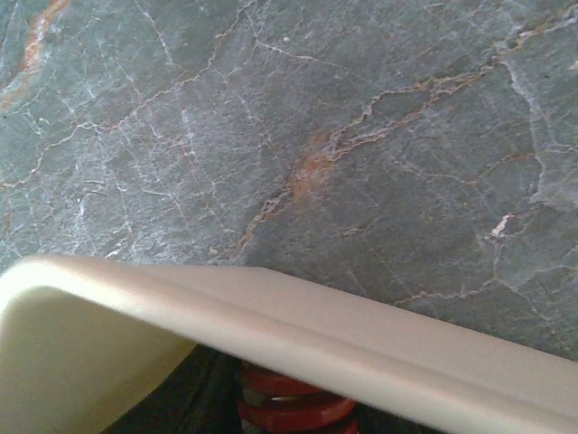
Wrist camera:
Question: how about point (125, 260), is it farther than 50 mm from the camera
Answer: Yes.

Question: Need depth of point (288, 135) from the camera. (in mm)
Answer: Roughly 106 mm from the viewpoint.

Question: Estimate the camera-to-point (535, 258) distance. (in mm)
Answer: It's about 92 mm away.

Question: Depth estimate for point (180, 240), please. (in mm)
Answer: The depth is 112 mm.

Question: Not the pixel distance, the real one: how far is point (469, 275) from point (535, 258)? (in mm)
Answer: approx 17 mm

